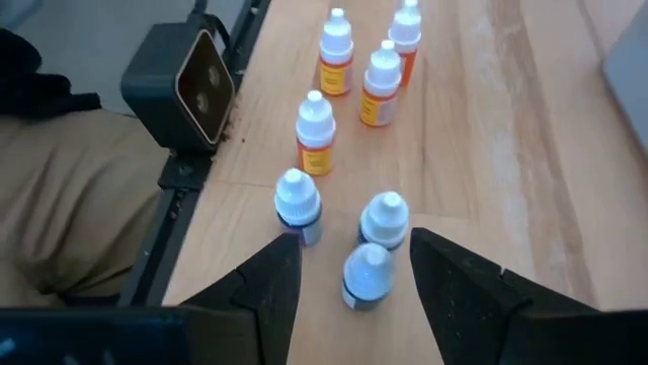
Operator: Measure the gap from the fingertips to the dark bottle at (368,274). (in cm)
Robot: 1.2
